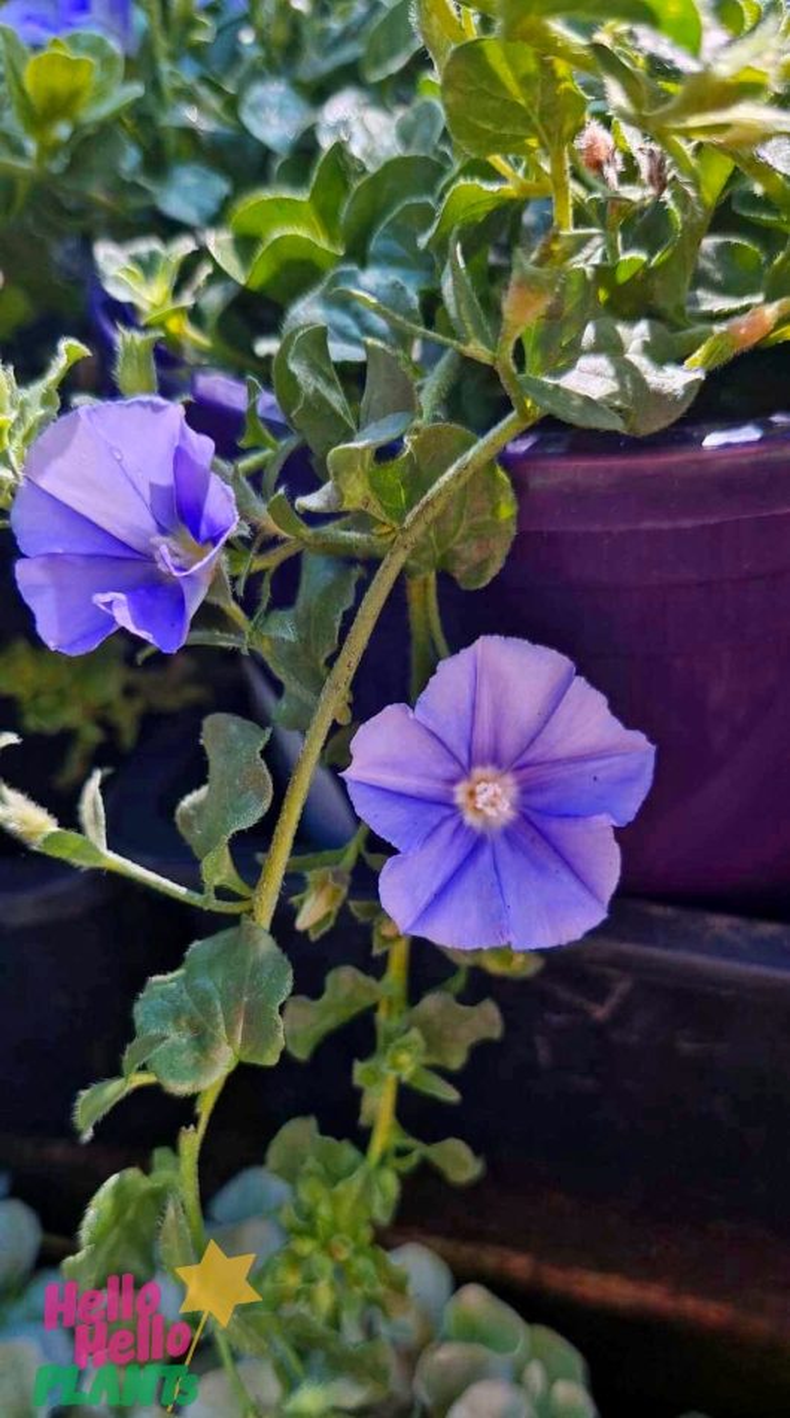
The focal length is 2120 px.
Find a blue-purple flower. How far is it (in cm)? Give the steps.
Pixel: (500, 800)
Edge pixels: (479, 946), (523, 642)
Apparent span = sqrt((523 - 479)**2 + (946 - 642)**2) = 307 px
Real span ~ 2.8 cm
Distance from the camera = focal length * real span / apparent span = 2120 * 2.8 / 307 = 19.3 cm
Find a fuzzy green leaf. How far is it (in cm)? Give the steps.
Pixel: (225, 791)
Edge pixels: (206, 881), (242, 718)
Apparent span = sqrt((242 - 206)**2 + (881 - 718)**2) = 167 px
Real span ~ 1.5 cm
Distance from the camera = focal length * real span / apparent span = 2120 * 1.5 / 167 = 19.0 cm
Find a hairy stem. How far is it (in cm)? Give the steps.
Pixel: (355, 654)
Edge pixels: (257, 922), (512, 413)
Apparent span = sqrt((512 - 257)**2 + (922 - 413)**2) = 569 px
Real span ~ 4.9 cm
Distance from the camera = focal length * real span / apparent span = 2120 * 4.9 / 569 = 18.3 cm
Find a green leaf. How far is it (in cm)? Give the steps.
Pixel: (216, 1009)
Edge pixels: (157, 1077), (275, 942)
Apparent span = sqrt((275 - 157)**2 + (1077 - 942)**2) = 179 px
Real span ~ 1.6 cm
Distance from the camera = focal length * real span / apparent span = 2120 * 1.6 / 179 = 18.9 cm
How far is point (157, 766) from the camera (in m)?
0.263
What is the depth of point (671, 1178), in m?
0.241
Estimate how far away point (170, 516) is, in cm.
18.7
